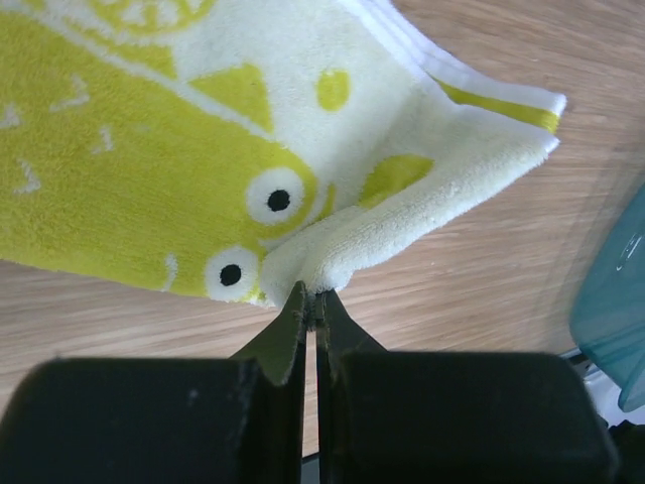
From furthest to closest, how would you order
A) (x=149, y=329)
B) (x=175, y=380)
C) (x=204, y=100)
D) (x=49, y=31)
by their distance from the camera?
(x=149, y=329)
(x=204, y=100)
(x=49, y=31)
(x=175, y=380)

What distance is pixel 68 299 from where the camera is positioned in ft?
0.470

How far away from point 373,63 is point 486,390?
0.491 ft

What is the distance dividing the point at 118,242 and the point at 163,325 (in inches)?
1.75

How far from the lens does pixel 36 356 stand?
14.7 cm

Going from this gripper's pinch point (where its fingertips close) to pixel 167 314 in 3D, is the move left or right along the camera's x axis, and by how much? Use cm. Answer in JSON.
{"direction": "left", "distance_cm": 6.2}

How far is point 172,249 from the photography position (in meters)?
0.152

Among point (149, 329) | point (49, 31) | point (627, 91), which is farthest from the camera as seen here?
point (627, 91)

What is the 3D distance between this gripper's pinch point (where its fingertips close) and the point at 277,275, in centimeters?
2.2

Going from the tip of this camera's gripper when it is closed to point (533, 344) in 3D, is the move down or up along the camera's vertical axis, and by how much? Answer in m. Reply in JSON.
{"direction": "down", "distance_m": 0.077}

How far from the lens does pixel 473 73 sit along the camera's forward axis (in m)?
0.182

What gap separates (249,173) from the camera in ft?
0.503

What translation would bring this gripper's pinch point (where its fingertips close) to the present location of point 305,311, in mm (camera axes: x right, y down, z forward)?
(-2, 1, -34)

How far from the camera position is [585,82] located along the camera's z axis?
230 millimetres

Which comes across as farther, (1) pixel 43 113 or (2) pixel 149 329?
(2) pixel 149 329

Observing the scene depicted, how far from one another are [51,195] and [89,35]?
0.162 ft

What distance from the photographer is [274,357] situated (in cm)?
8.0

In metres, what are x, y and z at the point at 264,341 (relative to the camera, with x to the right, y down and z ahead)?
(-0.013, 0.022, 0.090)

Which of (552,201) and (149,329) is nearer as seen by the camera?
(149,329)

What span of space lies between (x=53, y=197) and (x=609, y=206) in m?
0.373

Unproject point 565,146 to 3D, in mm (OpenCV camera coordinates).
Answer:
(155, -62, 251)

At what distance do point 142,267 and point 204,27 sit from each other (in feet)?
0.286

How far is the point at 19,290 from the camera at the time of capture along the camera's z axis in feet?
0.439

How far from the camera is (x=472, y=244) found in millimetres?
251

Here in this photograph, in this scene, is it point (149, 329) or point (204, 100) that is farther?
point (149, 329)

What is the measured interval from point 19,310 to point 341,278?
0.113 metres

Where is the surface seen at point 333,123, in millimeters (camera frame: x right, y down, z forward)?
(4, -49, 161)
